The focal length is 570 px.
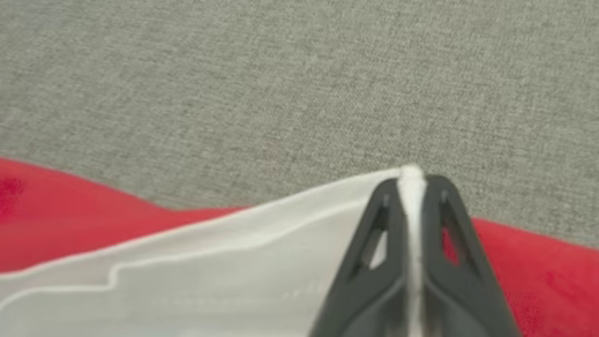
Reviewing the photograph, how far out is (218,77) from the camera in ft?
0.609

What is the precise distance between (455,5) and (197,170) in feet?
0.327

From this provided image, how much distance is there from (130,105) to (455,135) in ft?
0.330

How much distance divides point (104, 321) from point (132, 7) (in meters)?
0.144

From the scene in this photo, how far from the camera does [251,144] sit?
16.6 centimetres

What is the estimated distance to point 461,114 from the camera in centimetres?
15.6

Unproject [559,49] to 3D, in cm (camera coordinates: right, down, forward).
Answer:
(8.0, -3.7, 16.4)

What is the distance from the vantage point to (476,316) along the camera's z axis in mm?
70

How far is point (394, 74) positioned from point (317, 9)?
0.043 metres

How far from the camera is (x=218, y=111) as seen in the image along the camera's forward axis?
176 millimetres

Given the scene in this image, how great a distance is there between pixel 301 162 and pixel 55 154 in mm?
75

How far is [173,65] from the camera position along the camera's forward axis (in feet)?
0.638

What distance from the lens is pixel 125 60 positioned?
0.659 feet

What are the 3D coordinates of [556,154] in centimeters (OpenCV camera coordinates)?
(6.8, -0.3, 14.1)

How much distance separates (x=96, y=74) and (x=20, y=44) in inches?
1.61

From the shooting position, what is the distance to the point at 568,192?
13.4cm

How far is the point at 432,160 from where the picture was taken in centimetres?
14.8

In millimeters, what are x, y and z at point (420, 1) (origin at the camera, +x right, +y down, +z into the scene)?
(42, -57, 191)
